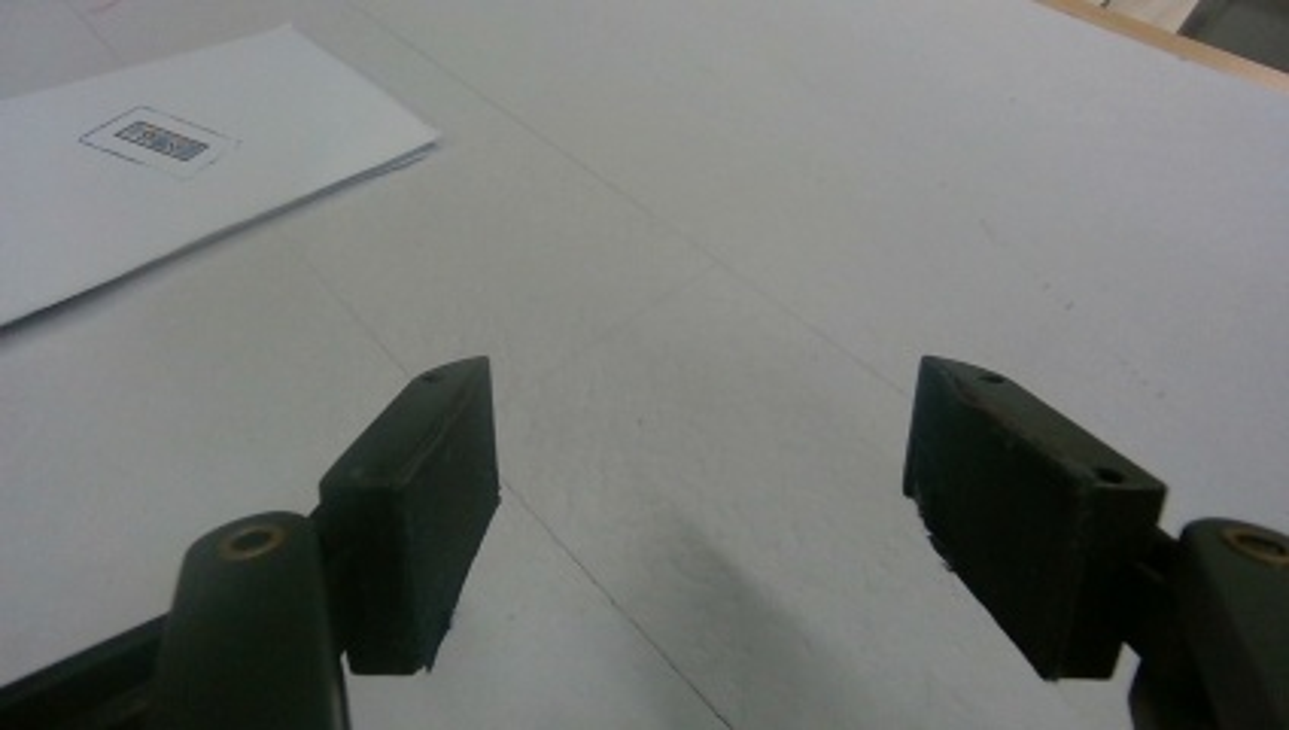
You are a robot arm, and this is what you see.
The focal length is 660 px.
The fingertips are 4.2 cm off the tabletop.
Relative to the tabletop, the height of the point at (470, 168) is 0.0 cm.
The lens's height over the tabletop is 13.2 cm.
